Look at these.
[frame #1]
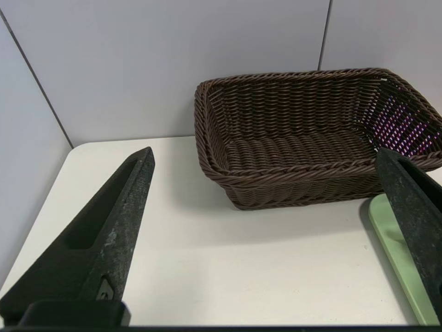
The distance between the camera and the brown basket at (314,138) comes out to 47.1 cm.
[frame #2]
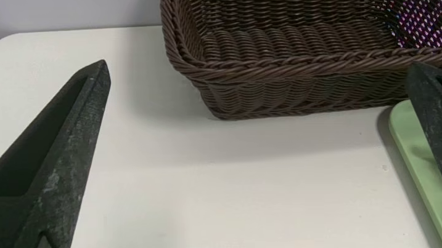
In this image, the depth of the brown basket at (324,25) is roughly 47.7 cm.
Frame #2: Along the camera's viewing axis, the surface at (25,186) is 7.7 cm out.
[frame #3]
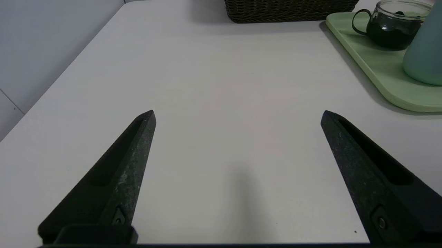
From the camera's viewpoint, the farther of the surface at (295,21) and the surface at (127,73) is the surface at (295,21).
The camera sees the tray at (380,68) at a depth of 30.2 cm.
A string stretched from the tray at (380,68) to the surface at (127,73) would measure 35.7 cm.
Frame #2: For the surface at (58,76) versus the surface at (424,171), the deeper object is the surface at (58,76).
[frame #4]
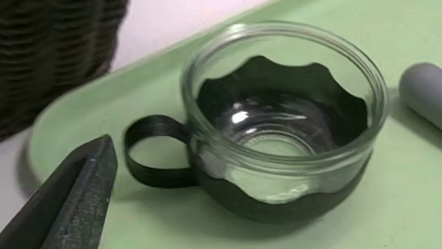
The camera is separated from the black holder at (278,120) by 23.1 cm.
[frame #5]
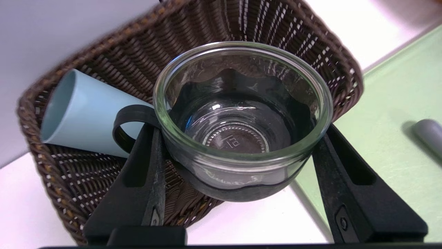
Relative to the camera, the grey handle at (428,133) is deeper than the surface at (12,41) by 6.8 cm.
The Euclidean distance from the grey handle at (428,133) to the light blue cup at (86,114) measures 36.5 cm.
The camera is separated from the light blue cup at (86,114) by 19.3 cm.
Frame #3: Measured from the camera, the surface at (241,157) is 21.7 cm away.
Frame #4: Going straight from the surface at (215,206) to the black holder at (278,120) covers 4.7 cm.
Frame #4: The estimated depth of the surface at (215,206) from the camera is 21.9 cm.
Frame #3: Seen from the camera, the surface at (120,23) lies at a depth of 45.6 cm.
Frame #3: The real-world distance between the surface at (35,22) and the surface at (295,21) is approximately 42.1 cm.
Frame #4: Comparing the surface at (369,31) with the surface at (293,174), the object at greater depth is the surface at (369,31).
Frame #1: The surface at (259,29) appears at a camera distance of 38.8 cm.
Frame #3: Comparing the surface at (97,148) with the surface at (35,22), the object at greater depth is the surface at (35,22).
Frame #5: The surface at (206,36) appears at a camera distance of 28.8 cm.
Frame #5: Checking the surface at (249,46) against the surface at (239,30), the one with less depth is the surface at (249,46).
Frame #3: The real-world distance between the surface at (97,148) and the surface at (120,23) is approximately 33.0 cm.
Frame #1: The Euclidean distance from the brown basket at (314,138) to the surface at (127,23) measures 31.6 cm.
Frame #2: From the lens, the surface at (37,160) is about 8.1 cm away.
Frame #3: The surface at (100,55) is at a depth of 36.9 cm.
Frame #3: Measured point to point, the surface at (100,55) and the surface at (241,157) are 30.3 cm apart.
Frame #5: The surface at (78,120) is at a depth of 19.1 cm.
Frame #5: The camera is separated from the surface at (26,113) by 21.8 cm.
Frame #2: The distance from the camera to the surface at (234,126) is 39.5 cm.
